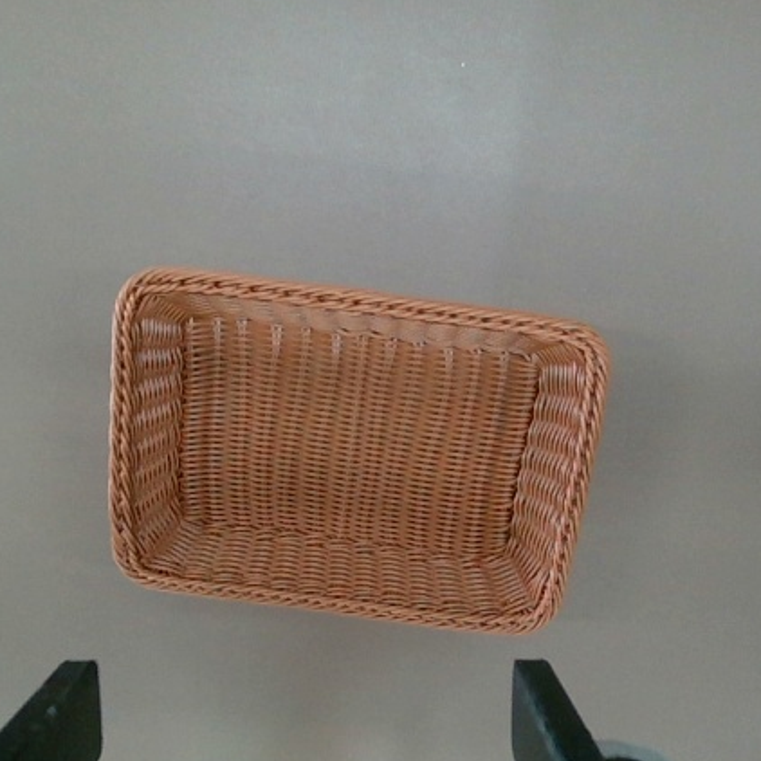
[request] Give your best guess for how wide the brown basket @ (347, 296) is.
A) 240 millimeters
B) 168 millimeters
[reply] A) 240 millimeters
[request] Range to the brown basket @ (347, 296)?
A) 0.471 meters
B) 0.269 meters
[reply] A) 0.471 meters
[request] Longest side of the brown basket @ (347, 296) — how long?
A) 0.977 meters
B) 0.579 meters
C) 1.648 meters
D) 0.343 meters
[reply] D) 0.343 meters
